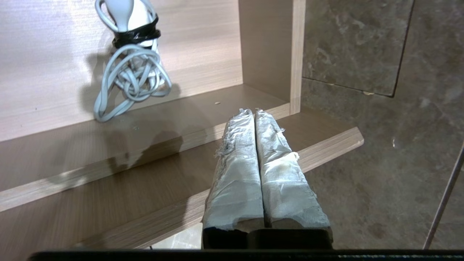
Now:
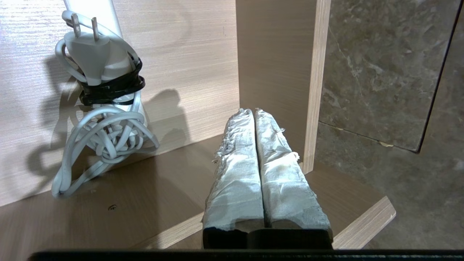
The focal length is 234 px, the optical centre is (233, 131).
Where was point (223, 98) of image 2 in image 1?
[227, 55]
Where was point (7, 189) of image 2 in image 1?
[61, 114]
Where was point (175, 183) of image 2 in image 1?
[184, 116]
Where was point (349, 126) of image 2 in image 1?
[338, 80]
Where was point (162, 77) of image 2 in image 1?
[175, 33]
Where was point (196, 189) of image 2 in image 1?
[200, 119]
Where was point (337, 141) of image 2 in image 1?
[329, 96]
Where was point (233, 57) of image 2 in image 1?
[235, 19]
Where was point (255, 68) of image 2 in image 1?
[252, 26]
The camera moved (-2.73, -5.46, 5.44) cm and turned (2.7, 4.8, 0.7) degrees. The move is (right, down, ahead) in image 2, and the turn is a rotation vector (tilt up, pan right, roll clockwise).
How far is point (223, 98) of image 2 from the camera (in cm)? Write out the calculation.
In image 1: (227, 55)
Lens distortion: small
With the camera's turn undone = (227, 55) rotated by (-2.7, -4.8, -0.7) degrees = (207, 67)
Parallax in y = 67 - 98 = -31 px
Pixels from centre = 67 - 131 = -64 px
Depth = (focal length * move down - pixels from centre * move ahead) / parallax = (234 * (-5.46) - (-64) * 5.44) / (-31) = (-1277.64 - (-348.16)) / (-31) = -929.48 / (-31) = 30.0 cm
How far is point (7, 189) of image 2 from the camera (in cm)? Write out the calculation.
In image 1: (61, 114)
Lens distortion: small
With the camera's turn undone = (61, 114) rotated by (-2.7, -4.8, -0.7) degrees = (29, 127)
Parallax in y = 127 - 189 = -62 px
Pixels from centre = 127 - 131 = -4 px
Depth = (focal length * move down - pixels from centre * move ahead) / parallax = (234 * (-5.46) - (-4) * 5.44) / (-62) = (-1277.64 - (-21.76)) / (-62) = -1255.88 / (-62) = 20.3 cm
